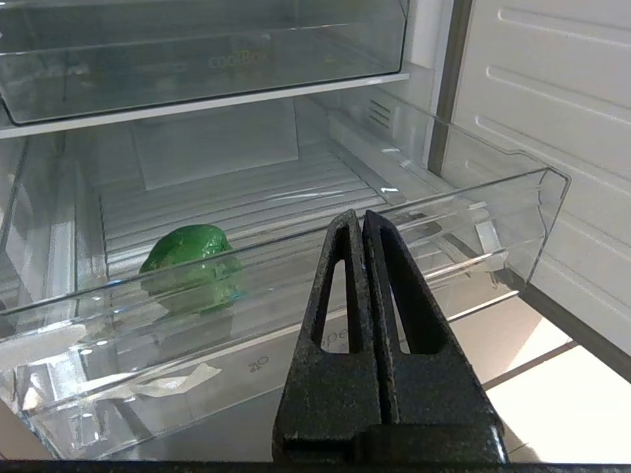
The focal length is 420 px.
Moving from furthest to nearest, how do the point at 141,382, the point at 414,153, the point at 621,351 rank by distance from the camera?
the point at 414,153, the point at 621,351, the point at 141,382

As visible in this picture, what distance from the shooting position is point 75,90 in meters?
0.380

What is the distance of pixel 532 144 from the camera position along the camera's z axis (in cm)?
38.4

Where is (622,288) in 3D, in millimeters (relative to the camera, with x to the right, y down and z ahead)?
(259, 44, 348)

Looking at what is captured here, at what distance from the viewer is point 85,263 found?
0.405 m

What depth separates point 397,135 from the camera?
1.734 feet

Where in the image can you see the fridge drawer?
(270, 262)

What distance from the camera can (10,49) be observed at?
1.142 ft

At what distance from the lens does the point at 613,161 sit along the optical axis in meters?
0.327

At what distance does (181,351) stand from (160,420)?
70 millimetres

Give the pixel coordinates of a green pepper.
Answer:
(191,271)

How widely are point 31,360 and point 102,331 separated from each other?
1.33 inches

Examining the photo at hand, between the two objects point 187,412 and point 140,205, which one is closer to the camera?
point 187,412

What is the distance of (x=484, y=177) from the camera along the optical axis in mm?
419

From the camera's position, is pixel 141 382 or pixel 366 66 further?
pixel 366 66

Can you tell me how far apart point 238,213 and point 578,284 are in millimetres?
372

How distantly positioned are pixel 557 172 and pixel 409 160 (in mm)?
183

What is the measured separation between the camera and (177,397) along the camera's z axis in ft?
0.947

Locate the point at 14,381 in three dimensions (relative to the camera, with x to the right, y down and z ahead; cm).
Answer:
(-15.2, 7.3, 21.4)
